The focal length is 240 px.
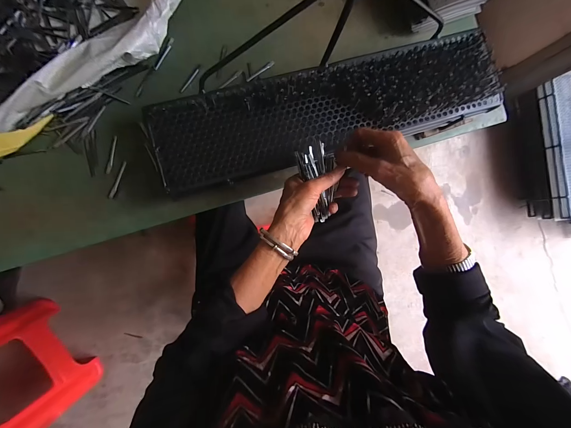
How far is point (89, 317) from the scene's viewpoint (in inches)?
37.44

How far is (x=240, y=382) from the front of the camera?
0.246 m

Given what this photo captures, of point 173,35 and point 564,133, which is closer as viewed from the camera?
point 173,35

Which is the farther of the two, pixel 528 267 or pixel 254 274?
pixel 528 267

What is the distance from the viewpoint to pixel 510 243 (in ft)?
3.946

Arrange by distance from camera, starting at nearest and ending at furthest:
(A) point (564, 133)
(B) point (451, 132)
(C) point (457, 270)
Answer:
(C) point (457, 270)
(B) point (451, 132)
(A) point (564, 133)

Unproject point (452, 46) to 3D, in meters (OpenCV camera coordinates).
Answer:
(0.292, -0.291, 0.424)

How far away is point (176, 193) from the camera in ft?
1.257

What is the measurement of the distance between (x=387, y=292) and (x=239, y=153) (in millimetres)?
1031

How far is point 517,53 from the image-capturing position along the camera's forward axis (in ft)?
3.636

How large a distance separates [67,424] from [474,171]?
2.077 m

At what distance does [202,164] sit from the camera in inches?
15.19

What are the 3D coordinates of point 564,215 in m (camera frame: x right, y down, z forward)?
(1.201, 0.006, 1.046)

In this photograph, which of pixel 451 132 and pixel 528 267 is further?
pixel 528 267

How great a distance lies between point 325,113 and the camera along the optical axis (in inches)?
16.15

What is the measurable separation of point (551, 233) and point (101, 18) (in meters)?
1.961

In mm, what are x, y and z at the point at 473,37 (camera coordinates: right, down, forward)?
(335, -314, 432)

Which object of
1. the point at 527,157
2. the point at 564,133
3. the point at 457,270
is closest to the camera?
the point at 457,270

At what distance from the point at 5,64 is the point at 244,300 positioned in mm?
561

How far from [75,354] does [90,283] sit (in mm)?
274

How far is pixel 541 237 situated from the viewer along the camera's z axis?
1.208 metres

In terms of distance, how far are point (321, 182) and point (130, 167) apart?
13.58 inches

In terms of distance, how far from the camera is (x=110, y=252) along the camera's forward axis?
0.941m
